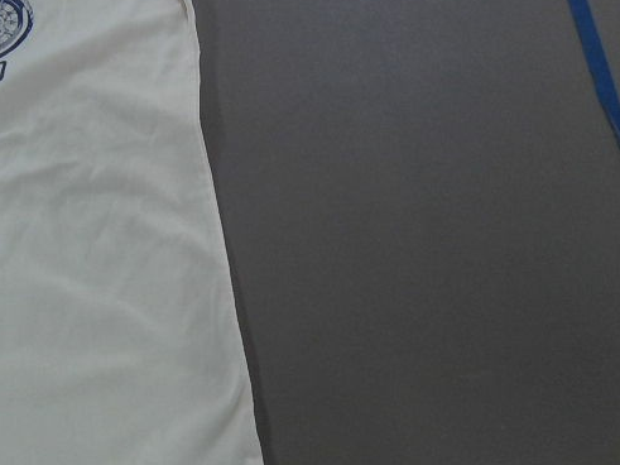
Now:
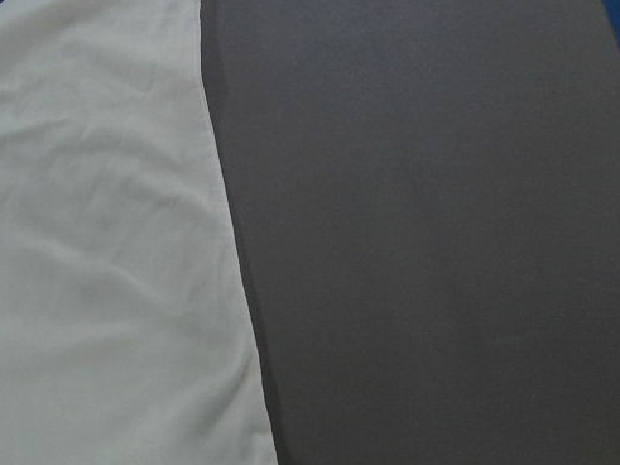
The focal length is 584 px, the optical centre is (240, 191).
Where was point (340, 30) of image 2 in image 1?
[330, 77]
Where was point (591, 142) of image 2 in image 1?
[565, 187]
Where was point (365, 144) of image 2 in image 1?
[352, 187]
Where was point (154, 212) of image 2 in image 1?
[156, 251]
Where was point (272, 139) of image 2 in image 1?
[265, 182]
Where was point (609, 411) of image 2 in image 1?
[573, 442]
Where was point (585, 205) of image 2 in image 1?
[557, 248]
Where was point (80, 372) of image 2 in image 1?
[89, 399]
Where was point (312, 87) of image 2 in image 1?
[304, 132]
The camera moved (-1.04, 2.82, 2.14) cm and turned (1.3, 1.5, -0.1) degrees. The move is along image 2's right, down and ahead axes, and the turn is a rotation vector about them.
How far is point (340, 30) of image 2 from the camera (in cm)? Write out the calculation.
Same point in image 1: (330, 77)
Lens distortion: small
With the camera's turn undone = (330, 77) rotated by (-1.3, -1.5, 0.1) degrees = (314, 91)
Disparity in y = 91 - 30 = 61 px
Pixels from centre = 91 - 191 = -100 px
Depth = (focal length · move down - pixels from centre · move ahead) / disparity = (584 · 2.82 - (-100) · 2.14) / 61 = (1646.88 - (-214)) / 61 = 1860.88 / 61 = 30.5 cm
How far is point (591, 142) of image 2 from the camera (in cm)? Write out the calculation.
Same point in image 1: (565, 187)
Lens distortion: small
With the camera's turn undone = (565, 187) rotated by (-1.3, -1.5, 0.1) degrees = (545, 201)
Disparity in y = 201 - 142 = 59 px
Pixels from centre = 201 - 191 = 10 px
Depth = (focal length · move down - pixels from centre · move ahead) / disparity = (584 · 2.82 - 10 · 2.14) / 59 = (1646.88 - 21.4) / 59 = 1625.48 / 59 = 27.6 cm
